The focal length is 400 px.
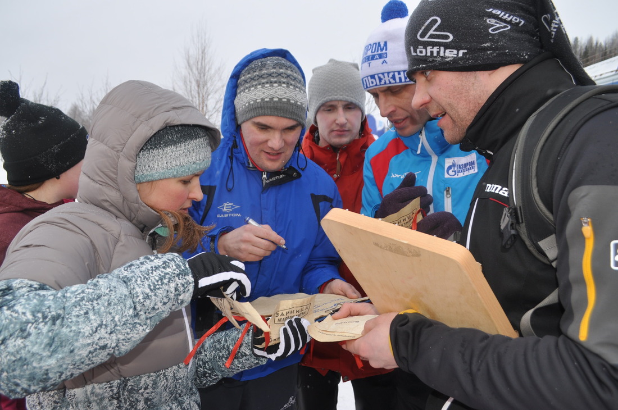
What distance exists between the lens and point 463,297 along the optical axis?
1058 mm

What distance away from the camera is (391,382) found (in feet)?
9.09

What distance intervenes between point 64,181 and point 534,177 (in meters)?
2.72

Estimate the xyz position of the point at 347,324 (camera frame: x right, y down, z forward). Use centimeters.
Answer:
(14, 44, 149)

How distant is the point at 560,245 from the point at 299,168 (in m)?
1.78

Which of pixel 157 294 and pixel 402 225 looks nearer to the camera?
pixel 157 294

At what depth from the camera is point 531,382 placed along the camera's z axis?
90 centimetres

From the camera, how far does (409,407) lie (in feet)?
6.84

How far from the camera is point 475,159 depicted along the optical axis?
7.22ft

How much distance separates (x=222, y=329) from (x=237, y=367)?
1.22 ft

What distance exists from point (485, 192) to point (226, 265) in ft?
3.03

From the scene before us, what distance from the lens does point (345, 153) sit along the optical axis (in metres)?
3.35

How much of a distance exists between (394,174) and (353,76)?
1.32 m

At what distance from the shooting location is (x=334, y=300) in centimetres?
187

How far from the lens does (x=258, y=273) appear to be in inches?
90.4

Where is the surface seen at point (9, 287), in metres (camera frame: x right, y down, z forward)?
(-0.74, 0.20, 1.01)

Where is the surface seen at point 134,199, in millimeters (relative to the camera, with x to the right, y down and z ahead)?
(-683, -21, 1585)

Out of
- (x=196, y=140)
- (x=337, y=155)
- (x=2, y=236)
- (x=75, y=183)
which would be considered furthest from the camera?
(x=337, y=155)

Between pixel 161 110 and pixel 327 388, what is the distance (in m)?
2.21

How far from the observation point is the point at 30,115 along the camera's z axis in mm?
2516

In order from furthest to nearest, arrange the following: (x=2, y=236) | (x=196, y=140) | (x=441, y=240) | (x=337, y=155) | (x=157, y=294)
(x=337, y=155)
(x=2, y=236)
(x=196, y=140)
(x=157, y=294)
(x=441, y=240)

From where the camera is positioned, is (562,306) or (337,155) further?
(337,155)

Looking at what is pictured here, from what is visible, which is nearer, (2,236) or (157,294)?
(157,294)
